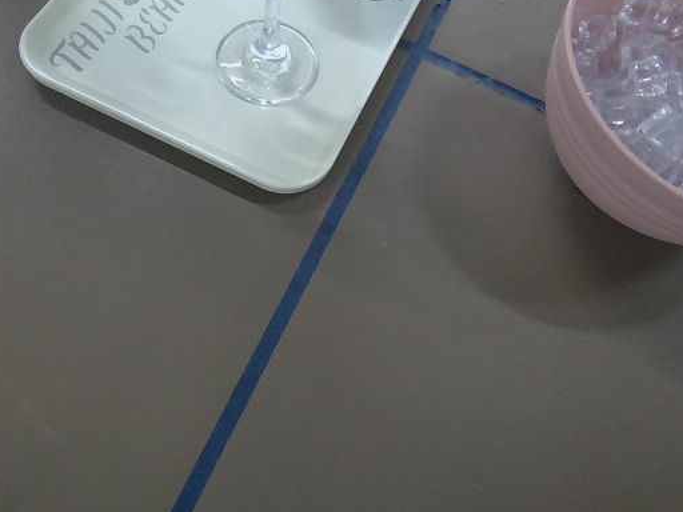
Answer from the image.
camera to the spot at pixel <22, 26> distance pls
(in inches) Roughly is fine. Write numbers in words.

sixteen inches

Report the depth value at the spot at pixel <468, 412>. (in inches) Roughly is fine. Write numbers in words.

fourteen inches

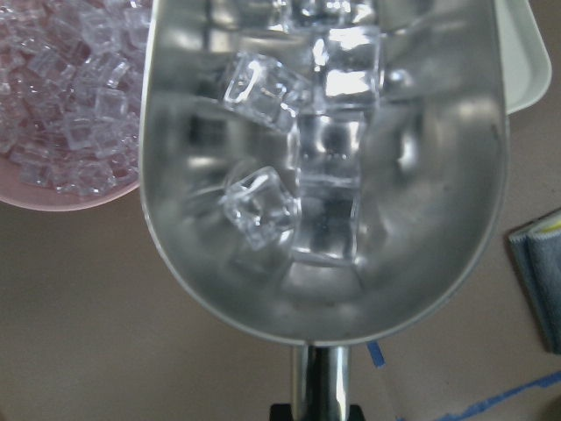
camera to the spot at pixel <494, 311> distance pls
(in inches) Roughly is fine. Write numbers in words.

fifteen inches

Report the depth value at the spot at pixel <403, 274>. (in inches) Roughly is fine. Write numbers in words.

six inches

